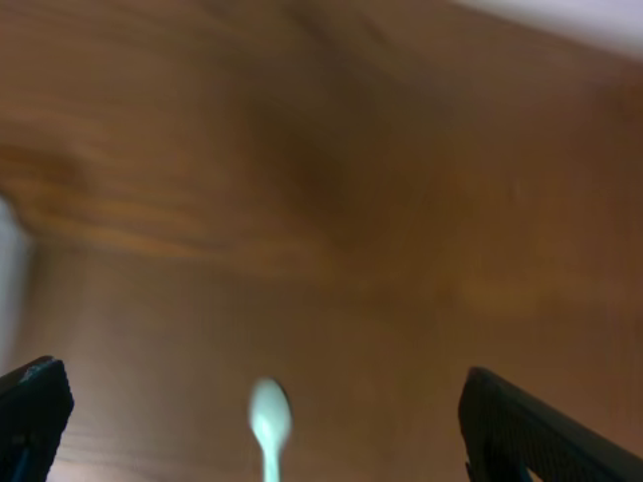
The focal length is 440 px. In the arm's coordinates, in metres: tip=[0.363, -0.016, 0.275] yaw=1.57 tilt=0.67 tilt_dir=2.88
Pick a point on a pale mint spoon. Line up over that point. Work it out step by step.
Pale mint spoon: at (269, 403)
Spot straight below the gripper: (190, 348)
Gap right in the picture ≈ 0.069 m
Gap up in the picture ≈ -0.045 m
Picture right, in the arm's axes = (cos(yaw), sin(yaw)) = (cos(1.57), sin(1.57)) = (0.001, 1.000)
Picture up, in the arm's axes = (-sin(yaw), cos(yaw)) = (-1.000, 0.001)
Move = gap right × picture right + gap up × picture up = 0.069 × (0.001, 1.000) + (-0.045) × (-1.000, 0.001) = (0.045, 0.069) m
Goal = tip + move = (0.363, -0.016) + (0.045, 0.069) = (0.408, 0.053) m
Length of the move = √(0.045² + 0.069²) = 0.082 m
Already lined up (within 0.02 m)? 0.082 ≥ 0.02, so no
